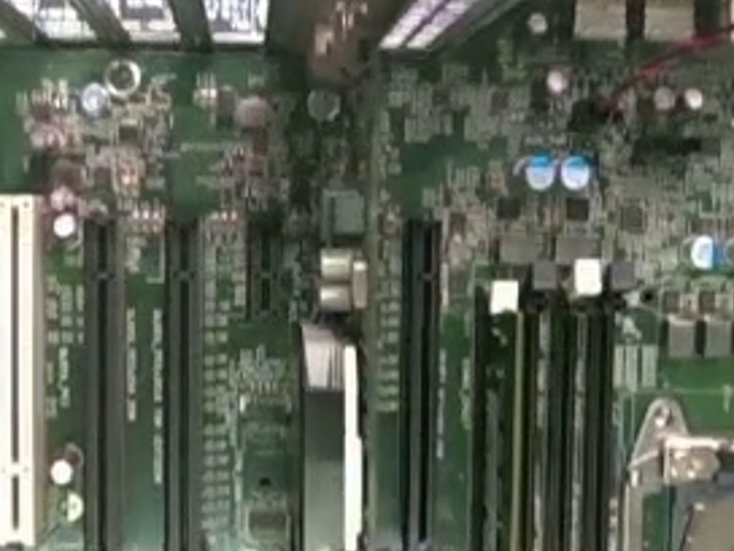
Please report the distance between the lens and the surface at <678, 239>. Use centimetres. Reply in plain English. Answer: The range from the camera to the surface at <678, 239> is 29 centimetres.
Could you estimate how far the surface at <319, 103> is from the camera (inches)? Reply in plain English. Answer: Looking through the camera, the surface at <319, 103> is about 11 inches away.
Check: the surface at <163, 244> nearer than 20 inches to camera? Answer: yes
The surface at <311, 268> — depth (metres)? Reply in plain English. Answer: Looking through the camera, the surface at <311, 268> is about 0.28 metres away.
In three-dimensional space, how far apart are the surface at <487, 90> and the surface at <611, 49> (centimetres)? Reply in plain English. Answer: The distance separating the surface at <487, 90> and the surface at <611, 49> is roughly 3 centimetres.
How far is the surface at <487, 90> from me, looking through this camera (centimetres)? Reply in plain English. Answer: The distance between the lens and the surface at <487, 90> is 28 centimetres.
